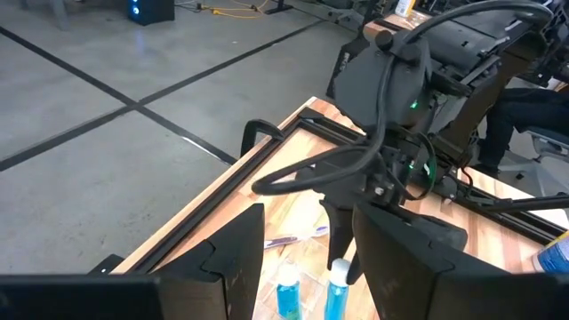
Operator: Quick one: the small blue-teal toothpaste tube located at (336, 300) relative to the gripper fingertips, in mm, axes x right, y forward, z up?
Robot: [44, 203, -131]
